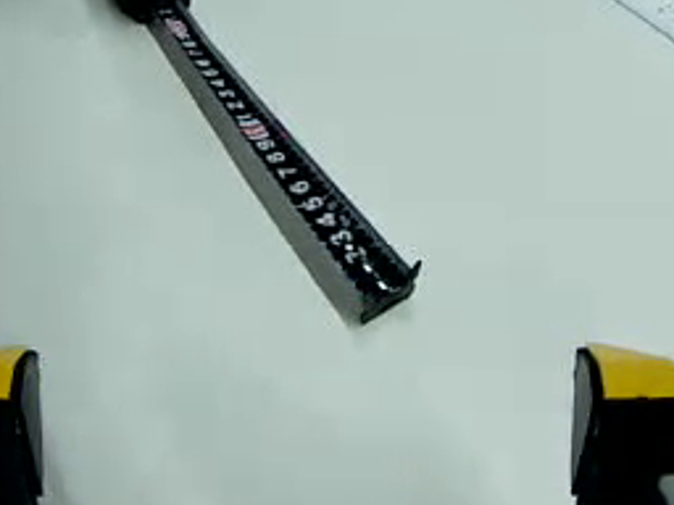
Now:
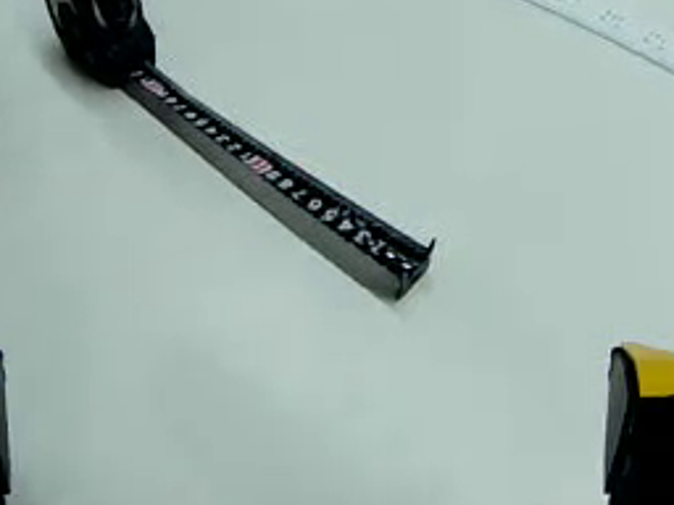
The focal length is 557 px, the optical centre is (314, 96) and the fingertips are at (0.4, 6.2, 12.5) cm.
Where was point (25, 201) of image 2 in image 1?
[15, 124]
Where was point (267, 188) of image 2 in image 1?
[253, 157]
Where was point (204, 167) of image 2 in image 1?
[200, 121]
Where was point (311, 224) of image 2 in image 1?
[288, 211]
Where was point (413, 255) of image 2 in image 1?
[393, 275]
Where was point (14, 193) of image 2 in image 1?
[8, 114]
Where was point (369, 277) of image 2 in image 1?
[337, 291]
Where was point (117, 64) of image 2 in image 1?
out of view
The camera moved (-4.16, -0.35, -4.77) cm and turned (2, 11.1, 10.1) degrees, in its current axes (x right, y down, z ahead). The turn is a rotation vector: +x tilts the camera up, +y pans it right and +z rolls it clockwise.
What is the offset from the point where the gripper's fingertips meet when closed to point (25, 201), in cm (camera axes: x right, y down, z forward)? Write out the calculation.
Match in image 1: (15, 124)
Lens distortion: significant, but it mostly cancels in the depth
With the camera's turn undone = (15, 124) rotated by (-2, -11.1, -10.1) degrees = (-130, 219)
Disparity in x = -130 − 25 = -155 px
Pixels from centre = -130 − 314 = -444 px
Depth = (focal length × move right − pixels from centre × move ahead) ÷ disparity = (557 × (-4.16) − (-444) × (-4.77)) ÷ (-155) = (-2317.12 − 2117.88) ÷ (-155) = -4435 ÷ (-155) = 28.6 cm
Right of the camera ≈ -16.7 cm
Down from the camera ≈ 6.0 cm
From the fingertips = (right, down, depth) − fingertips = (-16.7, 6.0, 28.6) − (0.4, 6.2, 12.5) = (-17.1, -0.2, 16.1) cm
Between the fingers? no
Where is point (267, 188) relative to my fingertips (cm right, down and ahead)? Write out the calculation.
Match in image 1: (253, 157)
Lens distortion: small
With the camera's turn undone = (253, 157) rotated by (-2, -11.1, -10.1) degrees = (154, 200)
Disparity in x = 154 − 267 = -113 px
Pixels from centre = 154 − 314 = -160 px
Depth = (focal length × move right − pixels from centre × move ahead) ÷ disparity = (557 × (-4.16) − (-160) × (-4.77)) ÷ (-113) = (-2317.12 − 763.2) ÷ (-113) = -3080.32 ÷ (-113) = 27.3 cm
Right of the camera = (x − centre x) × depth ÷ focal length = (267 − 314) × 27.3 ÷ 557 = -2.3 cm
Down from the camera = (y − centre y) × depth ÷ focal length = (188 − 96) × 27.3 ÷ 557 = 4.5 cm
From the fingertips = (right, down, depth) − fingertips = (-2.3, 4.5, 27.3) − (0.4, 6.2, 12.5) = (-2.7, -1.7, 14.8) cm
Between the fingers? no
